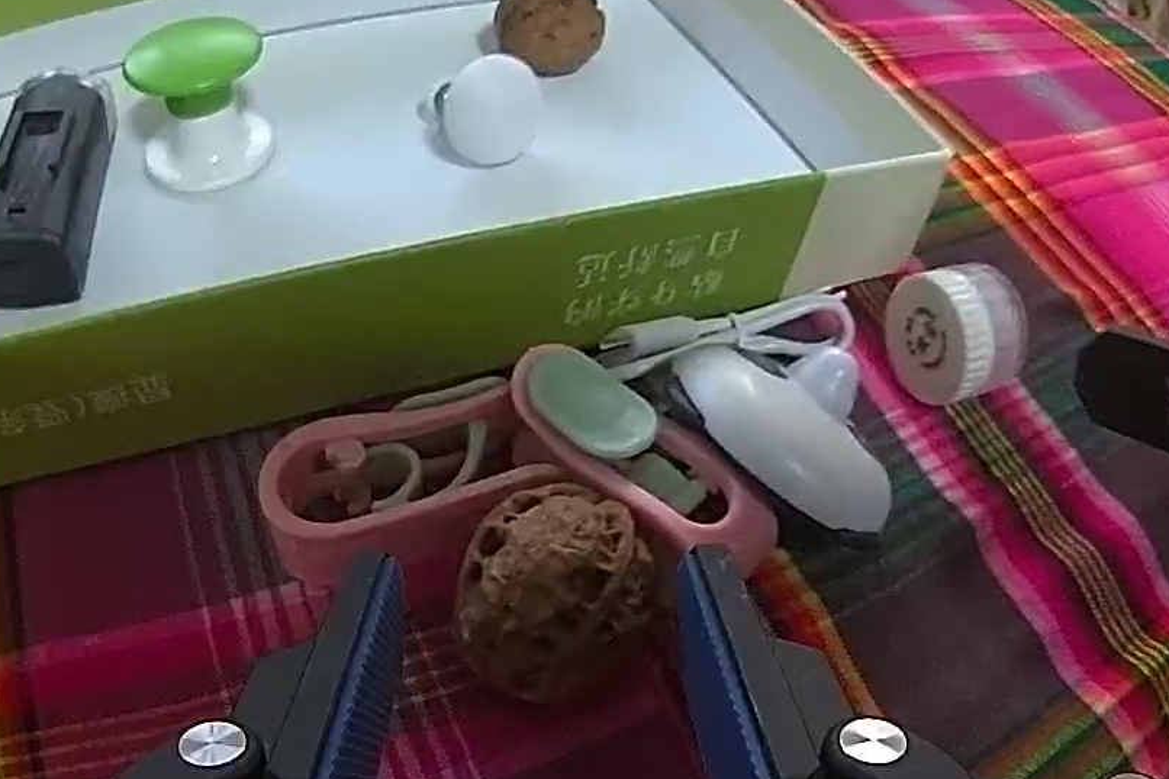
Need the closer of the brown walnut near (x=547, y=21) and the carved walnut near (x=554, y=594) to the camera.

the carved walnut

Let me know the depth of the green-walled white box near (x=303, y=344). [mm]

approx. 141mm

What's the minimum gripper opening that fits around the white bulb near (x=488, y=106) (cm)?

approx. 2.6cm

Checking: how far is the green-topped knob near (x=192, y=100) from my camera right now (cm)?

approx. 18.5cm

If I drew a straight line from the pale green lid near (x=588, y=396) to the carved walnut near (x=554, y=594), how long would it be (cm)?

approx. 3.6cm

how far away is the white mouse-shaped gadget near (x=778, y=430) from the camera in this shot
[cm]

approx. 13.2cm

